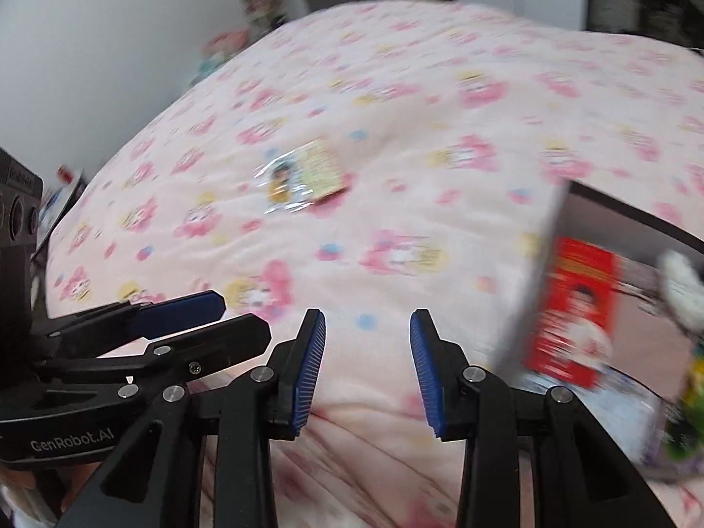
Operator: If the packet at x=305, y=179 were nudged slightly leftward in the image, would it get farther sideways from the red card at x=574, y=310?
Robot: yes
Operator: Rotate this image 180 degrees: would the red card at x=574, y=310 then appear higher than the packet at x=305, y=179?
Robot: yes
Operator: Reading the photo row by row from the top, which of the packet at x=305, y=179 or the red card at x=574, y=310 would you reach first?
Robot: the packet
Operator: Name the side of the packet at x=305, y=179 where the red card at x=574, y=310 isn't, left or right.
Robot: left
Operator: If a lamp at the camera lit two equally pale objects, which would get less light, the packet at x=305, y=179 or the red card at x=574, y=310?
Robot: the packet
